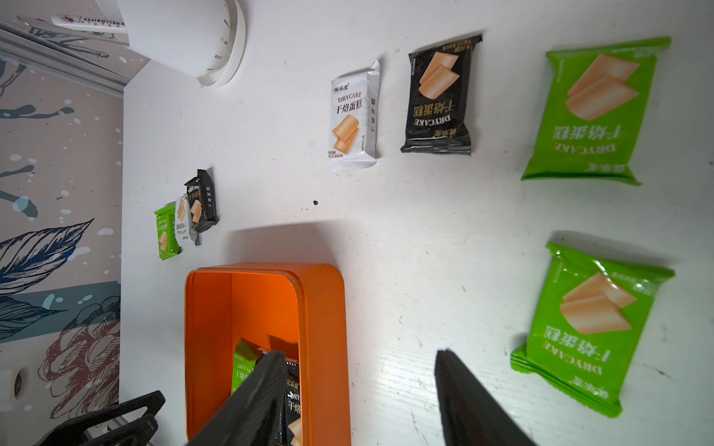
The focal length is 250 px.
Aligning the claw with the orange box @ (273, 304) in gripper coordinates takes 4 in left and 5 in down.
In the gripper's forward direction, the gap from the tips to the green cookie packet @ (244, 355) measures 5 in.
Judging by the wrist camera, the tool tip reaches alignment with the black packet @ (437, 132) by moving up.
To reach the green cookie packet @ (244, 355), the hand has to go left.
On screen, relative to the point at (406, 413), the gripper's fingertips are higher.
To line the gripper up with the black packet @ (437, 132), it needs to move 2 in right.
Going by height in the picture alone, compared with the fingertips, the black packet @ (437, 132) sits higher.
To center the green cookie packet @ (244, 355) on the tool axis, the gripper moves 5 in left and 7 in down.
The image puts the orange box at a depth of 11 in.
